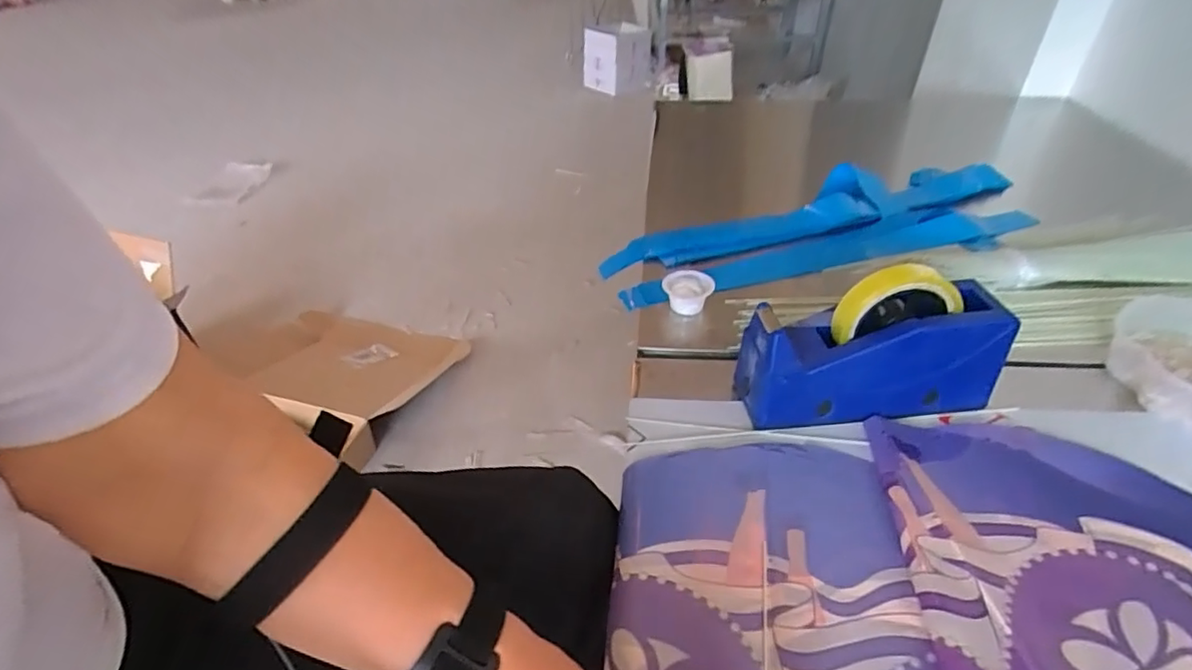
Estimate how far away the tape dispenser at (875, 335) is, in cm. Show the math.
Edge pixels: (738, 354), (1020, 326)
Real span ≈ 23.5 cm
Span in pixels = √((1020 − 738)² + (354 − 326)²) = 283 px
Focal length ≈ 580 px
Depth = focal length × real span / span in pixels = 580 × 23.5 / 283 = 48.2 cm
